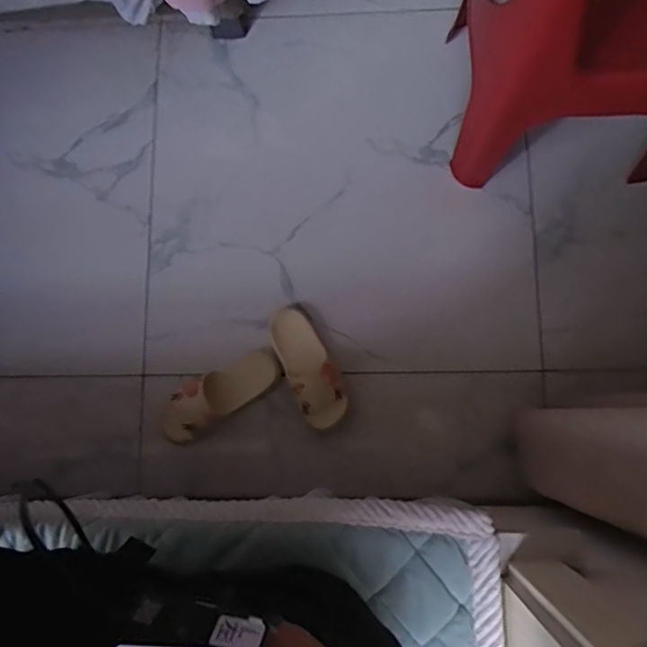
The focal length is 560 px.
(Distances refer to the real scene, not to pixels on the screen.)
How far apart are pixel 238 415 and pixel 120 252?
44.4 centimetres

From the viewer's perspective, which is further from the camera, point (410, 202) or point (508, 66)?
point (410, 202)

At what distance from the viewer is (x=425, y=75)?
1.258 meters

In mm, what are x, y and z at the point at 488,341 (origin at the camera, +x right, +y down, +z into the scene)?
(328, 35, 1124)

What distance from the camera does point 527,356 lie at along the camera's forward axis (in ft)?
3.675

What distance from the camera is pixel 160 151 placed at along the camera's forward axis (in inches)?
45.56

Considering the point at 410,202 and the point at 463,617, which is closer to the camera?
the point at 463,617

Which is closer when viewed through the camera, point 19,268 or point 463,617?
point 463,617

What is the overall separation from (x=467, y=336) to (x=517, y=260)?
0.612 feet

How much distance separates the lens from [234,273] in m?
1.191

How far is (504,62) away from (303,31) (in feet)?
1.716

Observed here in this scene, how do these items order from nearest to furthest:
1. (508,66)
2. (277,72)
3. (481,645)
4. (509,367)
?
(481,645) → (508,66) → (509,367) → (277,72)

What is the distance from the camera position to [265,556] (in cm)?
60.1

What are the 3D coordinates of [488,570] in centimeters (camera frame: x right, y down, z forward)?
(17.4, 26.0, 59.4)

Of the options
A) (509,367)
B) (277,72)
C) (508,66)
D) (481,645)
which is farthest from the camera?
(277,72)

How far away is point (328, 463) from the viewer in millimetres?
1238

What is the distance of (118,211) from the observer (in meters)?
1.228

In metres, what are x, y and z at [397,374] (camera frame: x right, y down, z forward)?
(0.151, 0.103, 1.146)

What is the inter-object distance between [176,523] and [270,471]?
626mm

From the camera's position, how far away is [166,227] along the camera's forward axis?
1.178 m

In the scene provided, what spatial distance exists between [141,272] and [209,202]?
0.214 meters

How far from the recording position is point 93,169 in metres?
1.247

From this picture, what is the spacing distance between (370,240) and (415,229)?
93 mm
